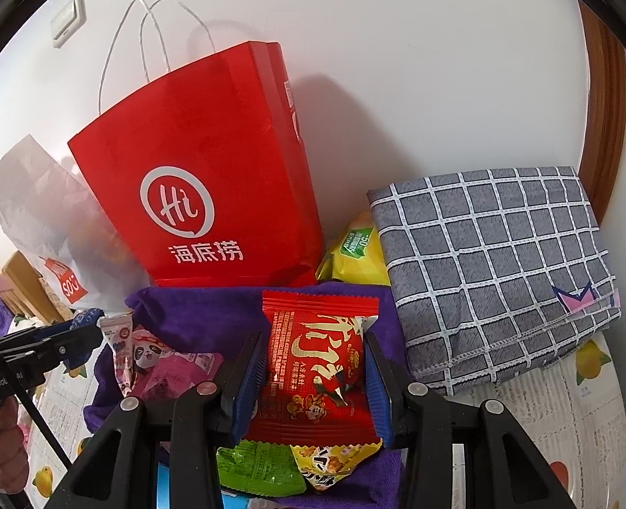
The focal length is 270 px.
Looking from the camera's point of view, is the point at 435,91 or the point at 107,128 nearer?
the point at 107,128

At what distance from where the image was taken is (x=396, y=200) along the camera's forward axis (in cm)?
28.0

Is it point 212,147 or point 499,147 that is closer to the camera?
point 212,147

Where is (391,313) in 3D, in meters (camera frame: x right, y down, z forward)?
(0.073, 0.054, 0.234)

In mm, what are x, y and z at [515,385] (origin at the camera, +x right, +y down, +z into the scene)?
(199, 124, 179)

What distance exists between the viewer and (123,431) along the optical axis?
46mm

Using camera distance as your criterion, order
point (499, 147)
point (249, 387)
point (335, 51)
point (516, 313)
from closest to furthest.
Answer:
point (249, 387), point (516, 313), point (335, 51), point (499, 147)

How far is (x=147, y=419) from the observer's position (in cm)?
5.9

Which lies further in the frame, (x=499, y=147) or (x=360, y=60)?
(x=499, y=147)

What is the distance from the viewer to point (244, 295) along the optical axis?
11.51 inches

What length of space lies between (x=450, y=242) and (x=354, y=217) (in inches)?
5.67

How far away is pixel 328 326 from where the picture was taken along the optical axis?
0.108 m

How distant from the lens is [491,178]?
25.7 cm

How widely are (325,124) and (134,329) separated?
354mm

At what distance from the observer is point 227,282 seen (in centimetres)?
29.8

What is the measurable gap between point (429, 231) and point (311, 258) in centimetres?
13.0

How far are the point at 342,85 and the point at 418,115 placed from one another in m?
0.097

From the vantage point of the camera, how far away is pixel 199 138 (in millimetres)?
182

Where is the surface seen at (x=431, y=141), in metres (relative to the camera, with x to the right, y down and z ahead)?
(0.147, -0.143, 0.285)

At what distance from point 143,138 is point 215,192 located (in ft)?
0.277

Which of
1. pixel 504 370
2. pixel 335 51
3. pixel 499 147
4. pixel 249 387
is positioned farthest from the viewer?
pixel 499 147

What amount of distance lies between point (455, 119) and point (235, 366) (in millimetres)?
340

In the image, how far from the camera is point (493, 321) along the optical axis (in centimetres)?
20.1
